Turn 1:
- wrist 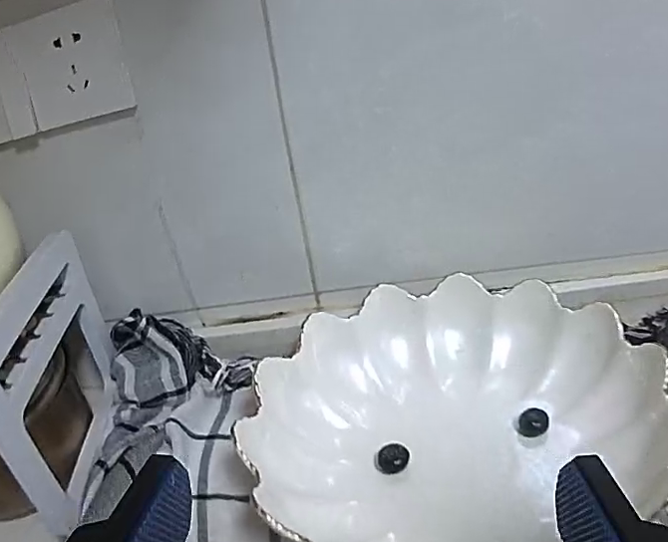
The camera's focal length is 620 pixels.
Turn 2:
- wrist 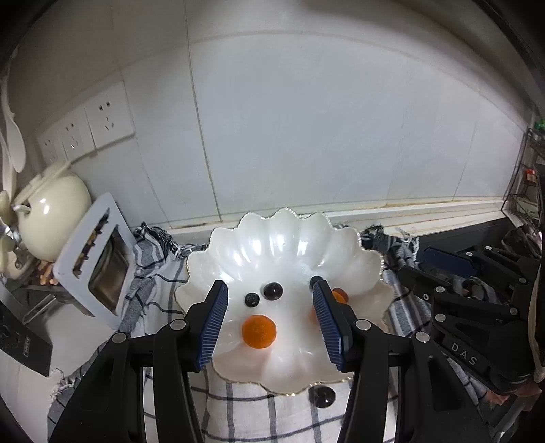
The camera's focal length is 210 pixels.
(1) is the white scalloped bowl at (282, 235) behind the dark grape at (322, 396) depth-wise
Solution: yep
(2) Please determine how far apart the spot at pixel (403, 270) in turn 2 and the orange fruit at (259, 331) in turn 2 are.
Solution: 0.176 meters
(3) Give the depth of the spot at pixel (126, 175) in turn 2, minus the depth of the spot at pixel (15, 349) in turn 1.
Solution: -0.089 meters
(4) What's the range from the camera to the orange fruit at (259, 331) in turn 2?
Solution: 0.233 meters
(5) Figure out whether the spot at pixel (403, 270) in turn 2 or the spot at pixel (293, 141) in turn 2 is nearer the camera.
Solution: the spot at pixel (403, 270) in turn 2
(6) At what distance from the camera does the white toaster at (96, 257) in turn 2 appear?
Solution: 0.233 meters
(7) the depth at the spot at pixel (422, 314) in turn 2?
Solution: 0.228 meters
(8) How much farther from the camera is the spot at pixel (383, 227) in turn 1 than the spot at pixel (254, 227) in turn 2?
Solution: 0.133 meters
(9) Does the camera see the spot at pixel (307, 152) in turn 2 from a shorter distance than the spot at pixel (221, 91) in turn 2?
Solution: nope
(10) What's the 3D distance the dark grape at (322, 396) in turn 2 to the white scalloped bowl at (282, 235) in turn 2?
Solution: 0.261 meters
